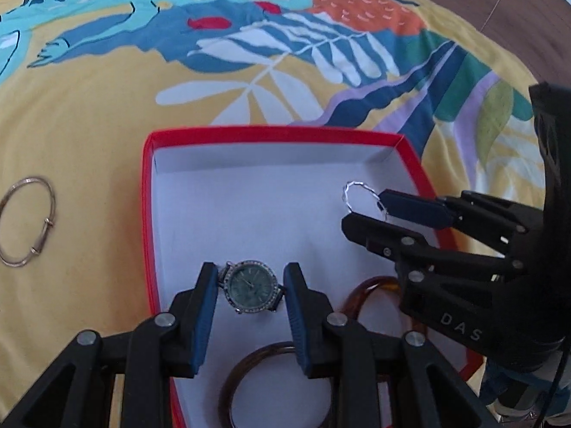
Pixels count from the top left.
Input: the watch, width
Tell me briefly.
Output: Roughly 2.4cm.
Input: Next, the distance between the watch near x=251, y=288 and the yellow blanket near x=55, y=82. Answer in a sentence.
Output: It's about 27.2cm.
